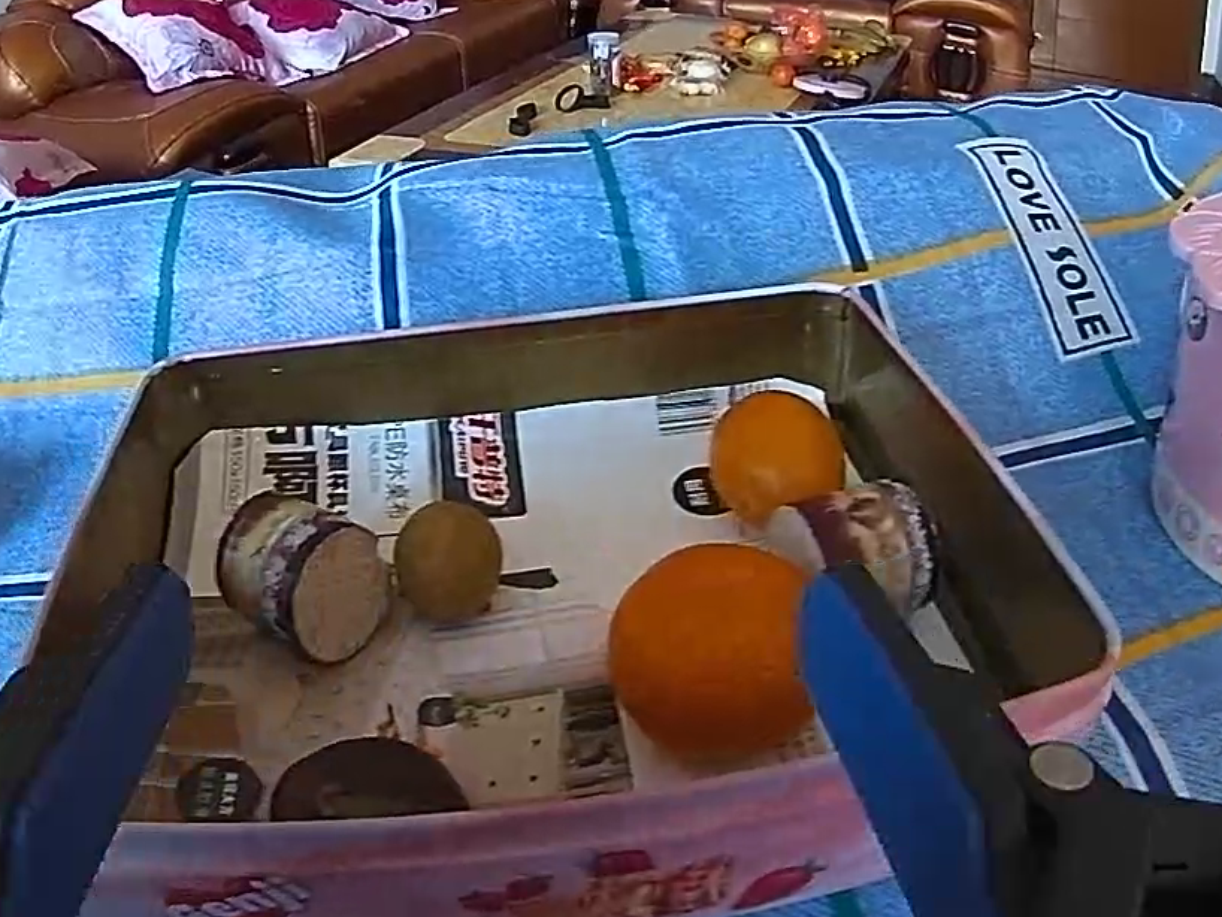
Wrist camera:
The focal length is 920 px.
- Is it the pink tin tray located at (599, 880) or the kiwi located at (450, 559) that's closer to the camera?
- The pink tin tray
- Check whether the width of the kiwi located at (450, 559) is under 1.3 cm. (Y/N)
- N
